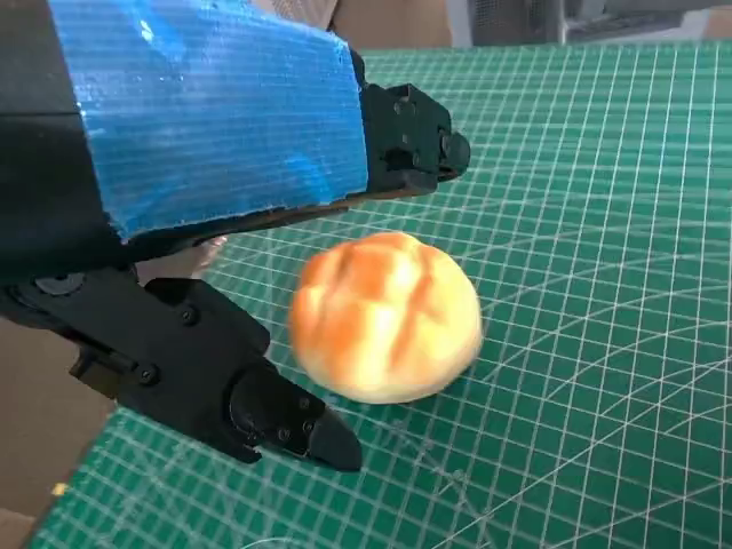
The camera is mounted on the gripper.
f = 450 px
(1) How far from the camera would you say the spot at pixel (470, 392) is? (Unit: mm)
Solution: 182
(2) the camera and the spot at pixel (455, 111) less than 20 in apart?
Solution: yes
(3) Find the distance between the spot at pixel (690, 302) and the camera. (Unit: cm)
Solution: 17.7
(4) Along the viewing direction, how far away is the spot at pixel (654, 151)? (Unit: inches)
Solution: 8.7
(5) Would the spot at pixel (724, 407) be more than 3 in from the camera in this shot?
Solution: yes
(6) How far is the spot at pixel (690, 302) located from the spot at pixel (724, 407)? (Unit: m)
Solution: 0.042
